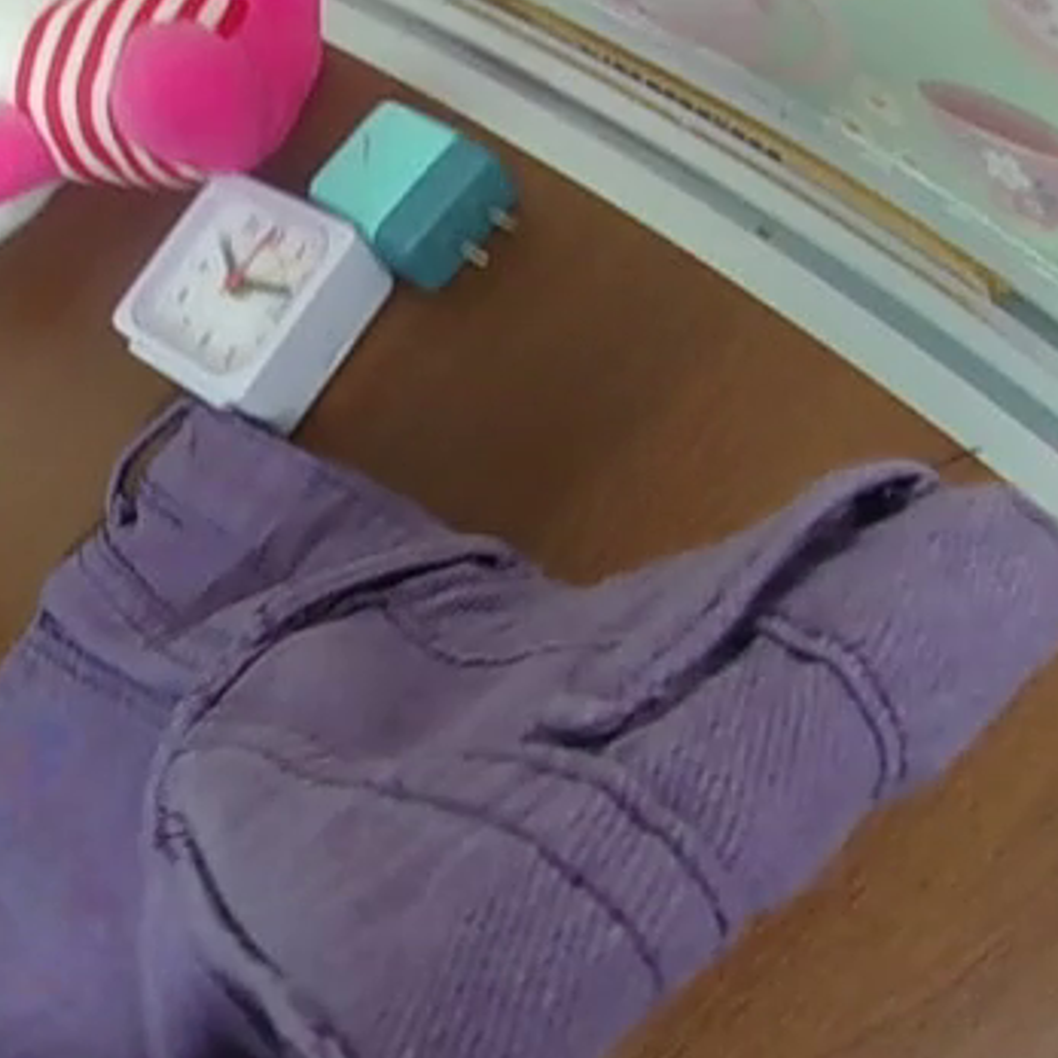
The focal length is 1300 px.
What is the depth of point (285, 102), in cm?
35.9
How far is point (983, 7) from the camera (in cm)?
26.7
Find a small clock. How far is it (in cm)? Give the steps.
Position in the image: (251, 294)
Edge pixels: (189, 392), (319, 207)
Size in the image = sqrt((319 - 189)^2 + (392 - 207)^2) = 226 px
Actual size: about 6.5 cm
Depth = focal length * actual size / size in the image = 1300 * 6.5 / 226 = 37.4 cm
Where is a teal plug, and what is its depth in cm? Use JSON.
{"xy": [419, 190], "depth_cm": 34.7}
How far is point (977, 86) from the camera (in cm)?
29.8
